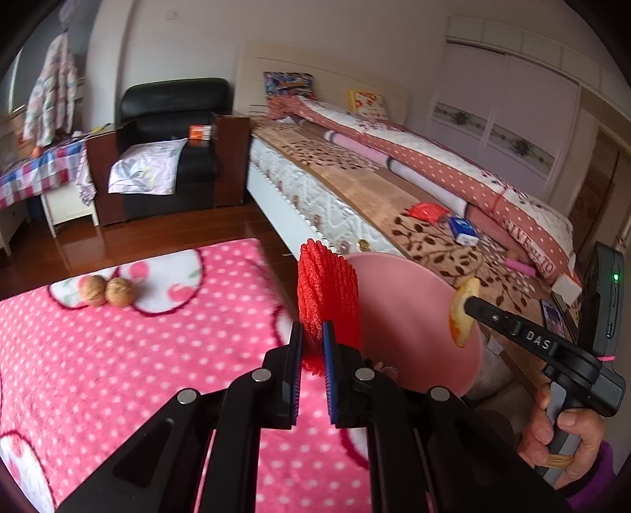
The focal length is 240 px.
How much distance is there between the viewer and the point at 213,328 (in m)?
0.231

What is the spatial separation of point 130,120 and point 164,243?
3.125 feet

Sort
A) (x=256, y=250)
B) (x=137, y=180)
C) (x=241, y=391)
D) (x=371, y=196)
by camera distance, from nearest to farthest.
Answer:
(x=241, y=391) → (x=256, y=250) → (x=371, y=196) → (x=137, y=180)

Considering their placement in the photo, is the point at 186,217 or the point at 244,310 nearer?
the point at 244,310

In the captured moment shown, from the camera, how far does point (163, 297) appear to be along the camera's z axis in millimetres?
241

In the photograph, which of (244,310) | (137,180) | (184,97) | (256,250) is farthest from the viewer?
(184,97)

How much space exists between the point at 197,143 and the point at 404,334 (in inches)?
56.97

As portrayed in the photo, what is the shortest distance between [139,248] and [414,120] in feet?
9.538

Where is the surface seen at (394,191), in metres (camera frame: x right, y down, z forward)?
(0.221, -0.208, 0.619)

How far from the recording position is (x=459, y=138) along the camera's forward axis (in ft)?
6.961

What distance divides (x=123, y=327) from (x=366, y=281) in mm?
322

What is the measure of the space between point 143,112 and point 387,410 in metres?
1.858

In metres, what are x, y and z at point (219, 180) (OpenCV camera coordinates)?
(-0.523, -0.482, 1.216)

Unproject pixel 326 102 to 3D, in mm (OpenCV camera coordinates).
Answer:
(106, -1375, 1677)

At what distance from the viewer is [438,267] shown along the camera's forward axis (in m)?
0.427

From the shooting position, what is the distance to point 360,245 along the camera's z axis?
0.623 metres

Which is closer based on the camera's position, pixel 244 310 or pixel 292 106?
pixel 244 310

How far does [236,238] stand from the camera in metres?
1.161

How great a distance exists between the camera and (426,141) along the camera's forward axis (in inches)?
26.31

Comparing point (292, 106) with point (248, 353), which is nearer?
point (248, 353)

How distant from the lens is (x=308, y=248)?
162 mm

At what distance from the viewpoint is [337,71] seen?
153.5cm

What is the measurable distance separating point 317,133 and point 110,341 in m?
1.223
